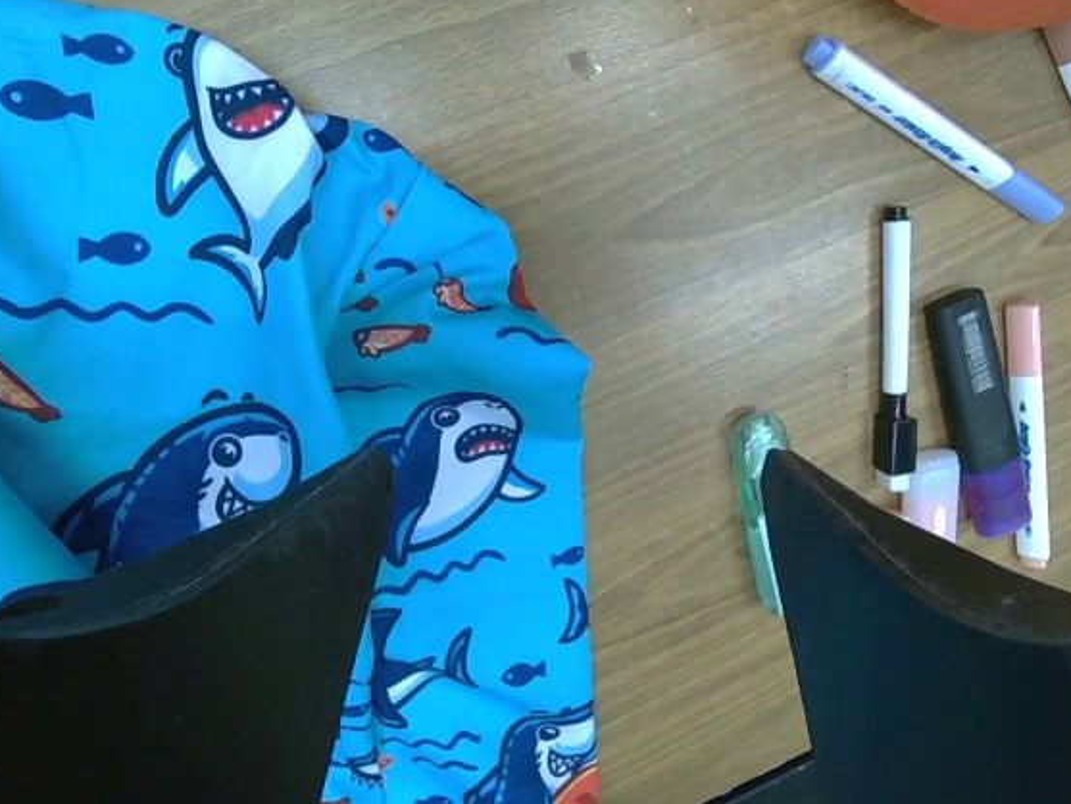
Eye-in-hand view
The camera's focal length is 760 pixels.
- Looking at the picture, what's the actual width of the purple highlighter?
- Somewhere near 2.4 cm.
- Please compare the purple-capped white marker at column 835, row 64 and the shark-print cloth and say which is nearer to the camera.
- The shark-print cloth sits closer.
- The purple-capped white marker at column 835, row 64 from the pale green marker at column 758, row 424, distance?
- approx 12.8 cm
